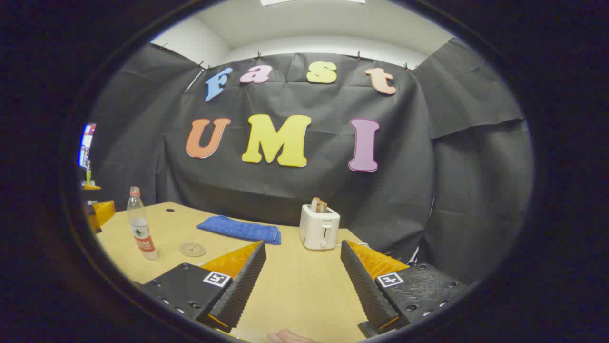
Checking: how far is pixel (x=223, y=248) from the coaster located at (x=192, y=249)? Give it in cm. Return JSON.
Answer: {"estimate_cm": 12.1}
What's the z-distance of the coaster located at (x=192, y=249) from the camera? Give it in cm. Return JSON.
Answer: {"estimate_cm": 32.9}
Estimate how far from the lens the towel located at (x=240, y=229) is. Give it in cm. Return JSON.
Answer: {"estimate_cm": 58.8}
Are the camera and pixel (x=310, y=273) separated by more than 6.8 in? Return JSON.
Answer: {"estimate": true}
